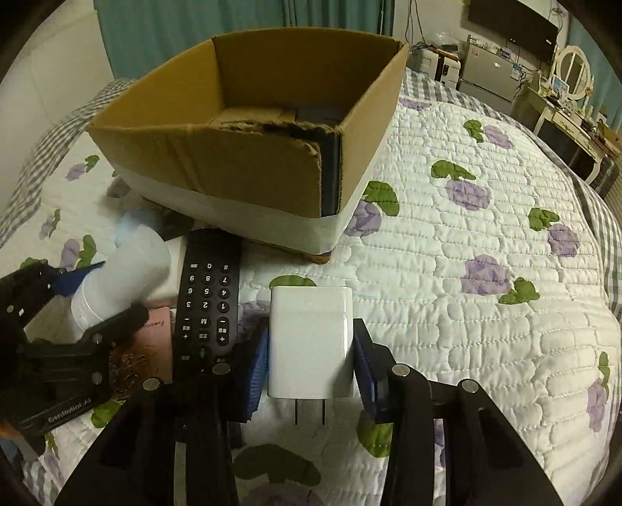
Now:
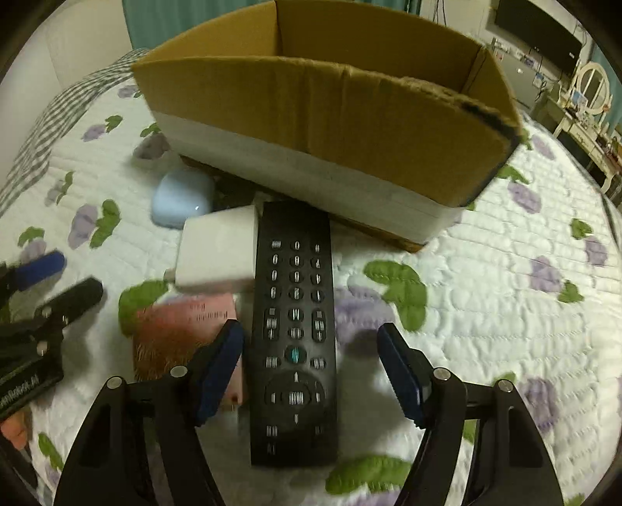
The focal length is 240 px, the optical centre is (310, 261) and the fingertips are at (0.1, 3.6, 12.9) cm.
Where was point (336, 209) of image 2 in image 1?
[238, 232]
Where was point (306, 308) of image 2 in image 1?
[213, 316]
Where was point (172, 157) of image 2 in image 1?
[134, 196]
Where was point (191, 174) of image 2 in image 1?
[145, 211]
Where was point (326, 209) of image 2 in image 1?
[233, 232]
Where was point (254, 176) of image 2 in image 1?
[180, 210]
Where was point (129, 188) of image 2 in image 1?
[102, 224]
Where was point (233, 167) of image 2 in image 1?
[167, 204]
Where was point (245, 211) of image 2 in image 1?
[177, 240]
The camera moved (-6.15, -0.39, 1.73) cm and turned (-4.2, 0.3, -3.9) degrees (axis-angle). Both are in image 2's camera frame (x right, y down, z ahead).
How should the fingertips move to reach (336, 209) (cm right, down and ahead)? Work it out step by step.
Match in image 1: (238, 232)
Lens distortion: small
Corrected for the turn = (238, 232) rotated by (4.2, -0.3, 3.9) degrees = (238, 209)
Disparity in x = 238 - 336 = -98 px
Pixels from centre = 238 - 310 = -72 px
Depth = (focal length * move right - pixels from centre * move ahead) / disparity = (240 * (-6.15) - (-72) * 1.73) / (-98) = (-1476 - (-124.56)) / (-98) = -1351.44 / (-98) = 13.8 cm
Right of the camera = (x - centre x) * depth / focal length = (336 - 310) * 13.8 / 240 = 1.5 cm
Down from the camera = (y - centre y) * depth / focal length = (209 - 261) * 13.8 / 240 = -3.0 cm
Offset = (right, down, depth) - fingertips = (1.5, -3.0, 13.8) - (0.1, 3.6, 12.9) = (1.4, -6.6, 0.9) cm
Would the fingertips close on that exact spot? no
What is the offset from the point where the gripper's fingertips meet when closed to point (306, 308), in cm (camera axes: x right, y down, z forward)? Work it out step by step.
Match in image 1: (213, 316)
Lens distortion: too large to triangulate
Depth: about 12.2 cm
Right of the camera = (x - centre x) * depth / focal length = (306 - 310) * 12.2 / 240 = -0.2 cm
Down from the camera = (y - centre y) * depth / focal length = (308 - 261) * 12.2 / 240 = 2.4 cm
Offset = (right, down, depth) - fingertips = (-0.2, 2.4, 12.2) - (0.1, 3.6, 12.9) = (-0.3, -1.2, -0.7) cm
Would the fingertips close on that exact spot? maybe
